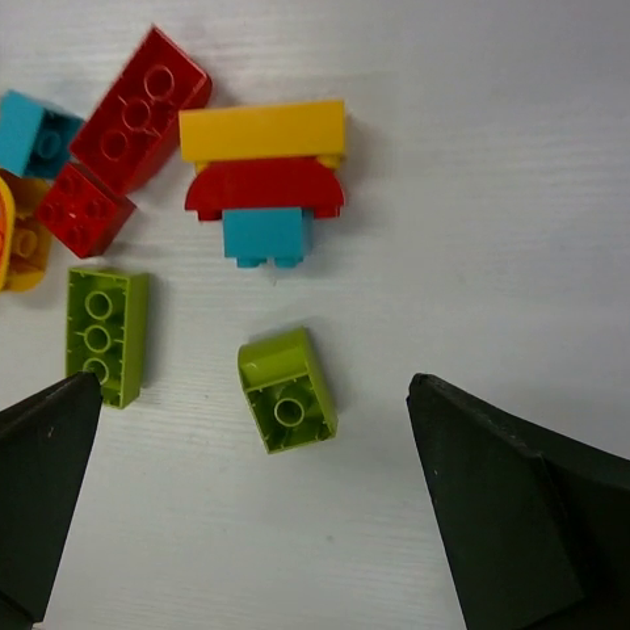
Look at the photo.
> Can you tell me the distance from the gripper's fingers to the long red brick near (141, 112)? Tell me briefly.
Roughly 0.13 m.
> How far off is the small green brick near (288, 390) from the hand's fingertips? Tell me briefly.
The fingertips are 0.08 m from the small green brick near (288, 390).
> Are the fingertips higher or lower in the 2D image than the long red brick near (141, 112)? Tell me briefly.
The fingertips are lower in the 2D image.
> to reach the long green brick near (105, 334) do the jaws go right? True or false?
False
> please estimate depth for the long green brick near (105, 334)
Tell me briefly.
I'd say 0.23 m.
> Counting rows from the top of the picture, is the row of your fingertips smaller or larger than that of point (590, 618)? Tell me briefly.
The row number is smaller for the fingertips.
